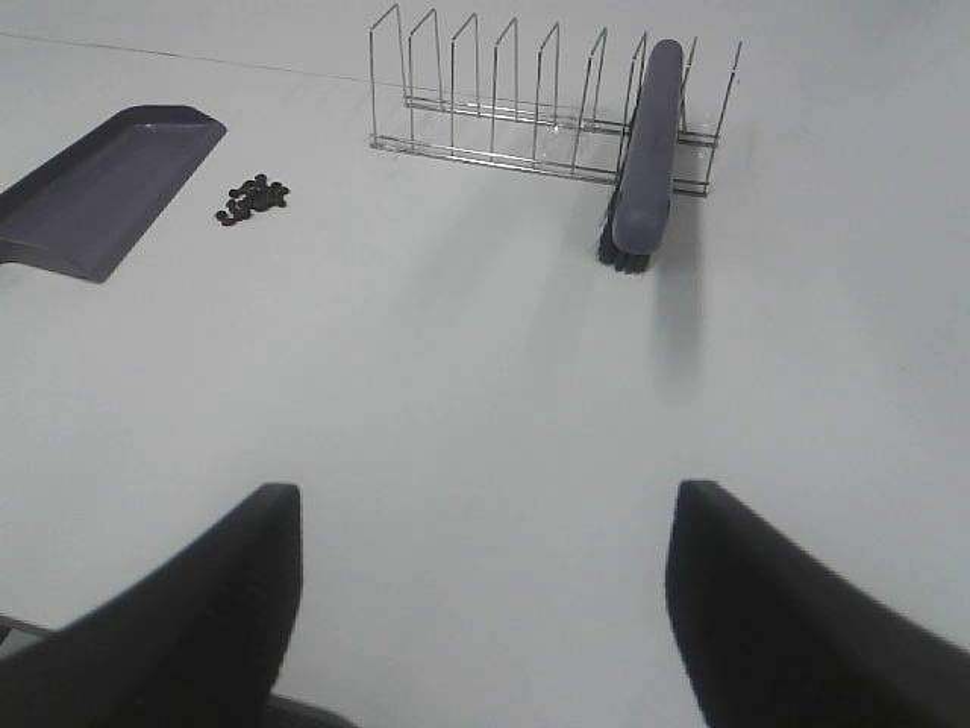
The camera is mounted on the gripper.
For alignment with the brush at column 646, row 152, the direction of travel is right.
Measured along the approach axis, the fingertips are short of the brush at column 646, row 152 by 38 cm.
